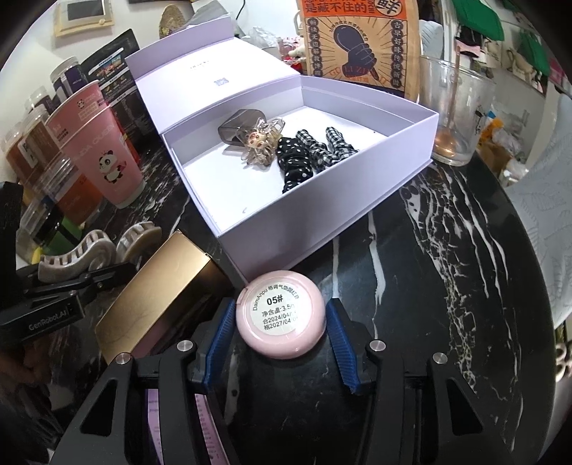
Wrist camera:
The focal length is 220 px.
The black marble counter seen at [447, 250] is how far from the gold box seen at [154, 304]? 19.8 cm
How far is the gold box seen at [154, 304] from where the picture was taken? 10.6 cm
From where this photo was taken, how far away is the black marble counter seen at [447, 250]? 12.9 cm
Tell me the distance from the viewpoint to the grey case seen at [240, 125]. 22.0 cm
